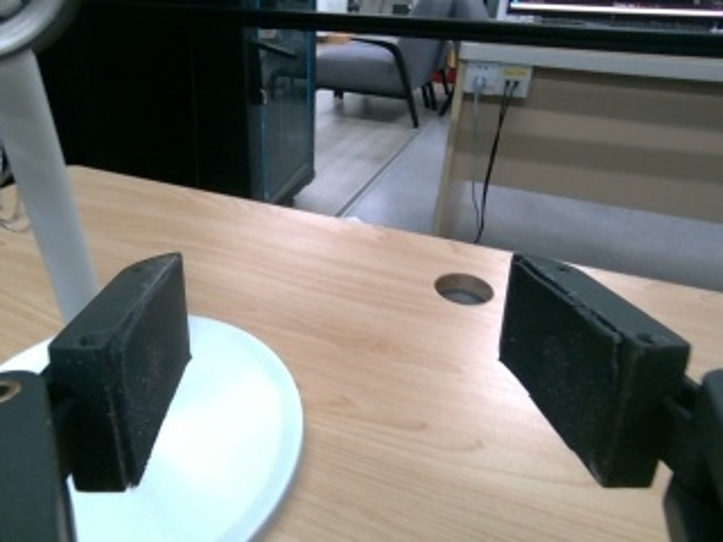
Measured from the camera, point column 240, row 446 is 0.9 ft away.
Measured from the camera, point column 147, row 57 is 4.3 ft away.
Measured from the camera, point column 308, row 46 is 6.1 ft away.
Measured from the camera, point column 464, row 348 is 1.2 ft away.
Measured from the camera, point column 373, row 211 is 7.0 ft away.
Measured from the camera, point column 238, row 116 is 4.8 ft away.
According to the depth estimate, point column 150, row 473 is 0.8 ft from the camera.
